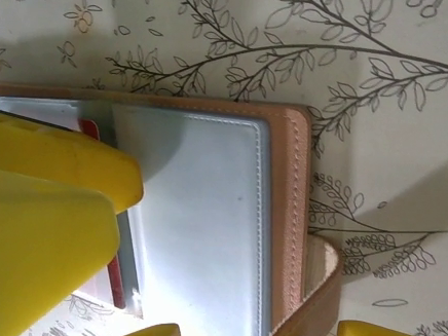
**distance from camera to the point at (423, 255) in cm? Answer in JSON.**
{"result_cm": 11.0}

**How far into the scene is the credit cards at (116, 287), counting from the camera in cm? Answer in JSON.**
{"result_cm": 17.7}

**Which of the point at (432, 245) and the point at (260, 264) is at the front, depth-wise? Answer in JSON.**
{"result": "point at (432, 245)"}

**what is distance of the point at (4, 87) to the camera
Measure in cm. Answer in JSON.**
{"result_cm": 18.9}

